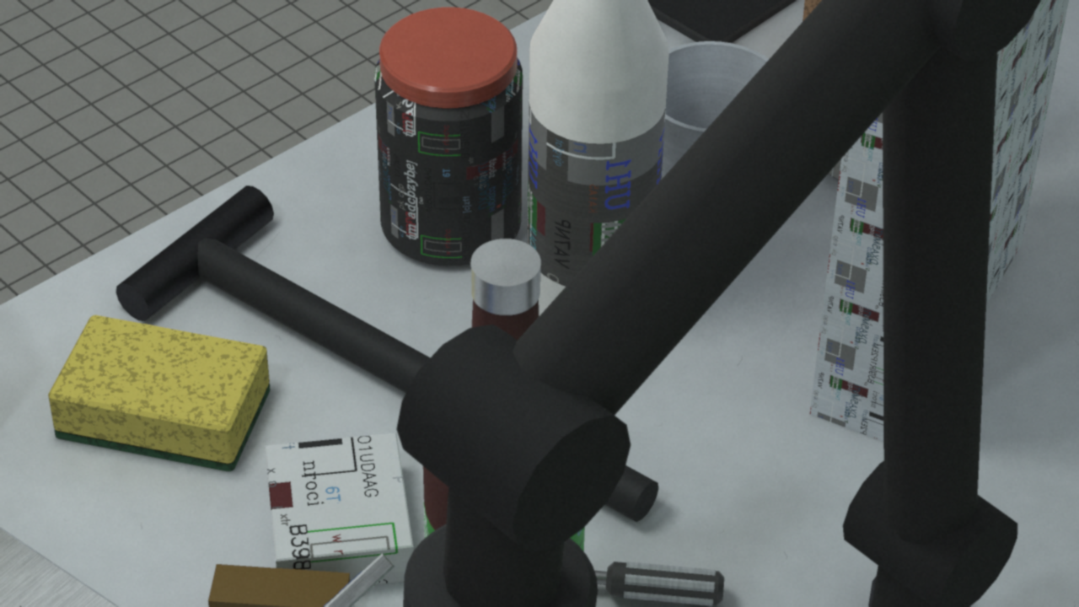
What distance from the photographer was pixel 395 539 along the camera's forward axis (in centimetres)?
132.3

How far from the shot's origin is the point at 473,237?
1.498m

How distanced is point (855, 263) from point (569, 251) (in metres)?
0.175

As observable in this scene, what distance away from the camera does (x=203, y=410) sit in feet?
4.526

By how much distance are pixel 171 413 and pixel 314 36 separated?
1487 millimetres

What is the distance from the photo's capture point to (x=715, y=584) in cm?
131.7

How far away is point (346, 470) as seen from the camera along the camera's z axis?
4.457ft

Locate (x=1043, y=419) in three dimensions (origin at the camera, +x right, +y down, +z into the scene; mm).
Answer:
(287, 66, 1432)

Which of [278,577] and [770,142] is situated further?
[278,577]

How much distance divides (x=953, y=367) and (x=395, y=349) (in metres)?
0.460

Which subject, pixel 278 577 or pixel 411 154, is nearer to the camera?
pixel 278 577

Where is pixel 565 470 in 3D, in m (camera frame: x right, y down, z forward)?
(0.009, 0.056, 0.844)

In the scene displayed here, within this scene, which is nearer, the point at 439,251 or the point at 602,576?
the point at 602,576

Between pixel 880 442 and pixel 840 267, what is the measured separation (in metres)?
0.123

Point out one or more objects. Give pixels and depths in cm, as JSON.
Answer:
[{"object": "box", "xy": [339, 505], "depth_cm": 134.0}, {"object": "jar", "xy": [448, 134], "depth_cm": 144.0}]

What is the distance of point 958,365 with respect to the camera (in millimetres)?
1047

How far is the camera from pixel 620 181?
4.569ft

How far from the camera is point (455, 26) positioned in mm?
1464
